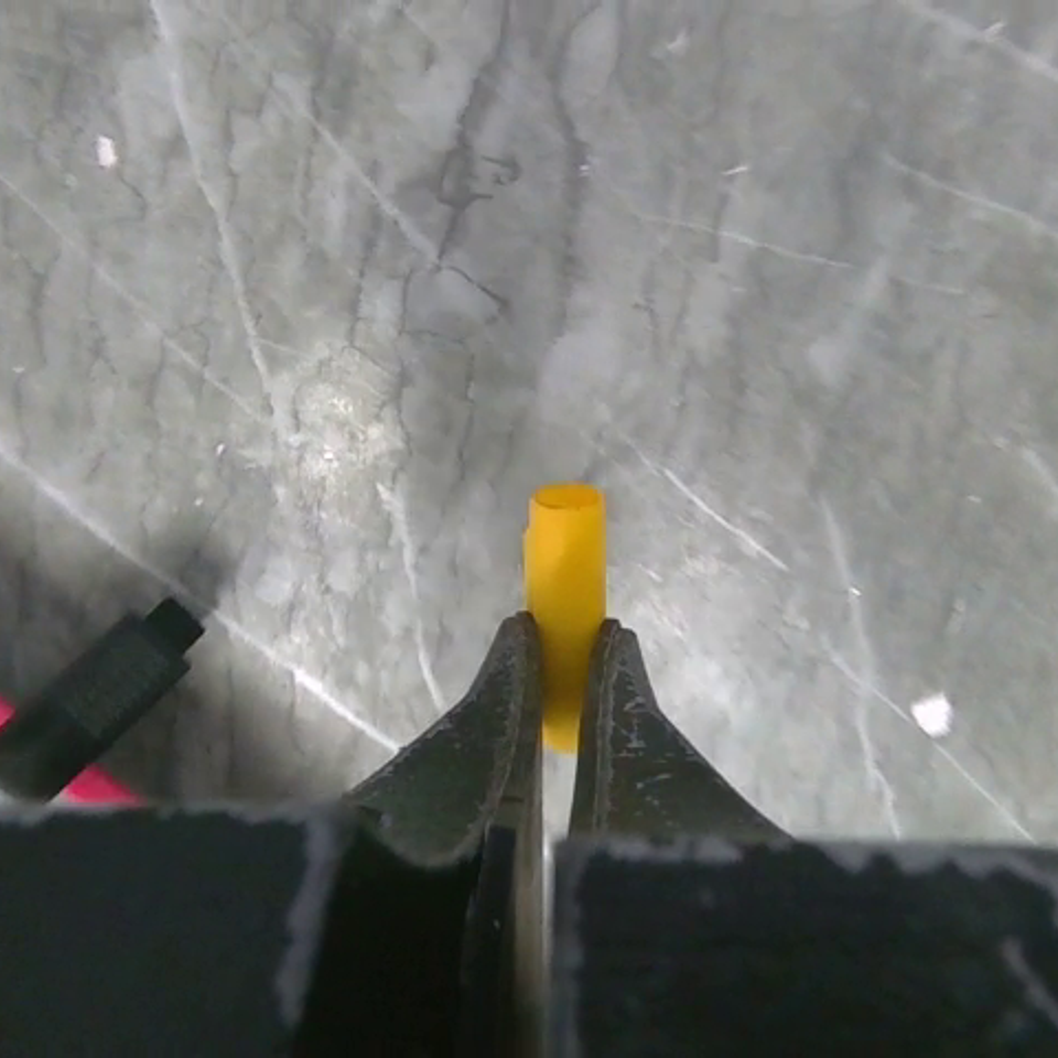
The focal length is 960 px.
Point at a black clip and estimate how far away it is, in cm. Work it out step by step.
Position in the image: (87, 702)
Edges: (63, 670), (120, 737)
Span in pixels = sqrt((120 - 63)^2 + (737 - 670)^2) = 88 px
True span ≈ 1.3 cm
Distance from the camera = focal length * true span / span in pixels = 960 * 1.3 / 88 = 14.2 cm
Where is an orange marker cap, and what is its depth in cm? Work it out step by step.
Position in the image: (567, 549)
Edges: (534, 618), (605, 618)
Span in pixels = 605 - 534 = 71 px
True span ≈ 1.0 cm
Distance from the camera = focal length * true span / span in pixels = 960 * 1.0 / 71 = 13.5 cm
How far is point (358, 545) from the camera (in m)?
0.17
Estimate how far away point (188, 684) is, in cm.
17.6
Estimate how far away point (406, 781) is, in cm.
8.5
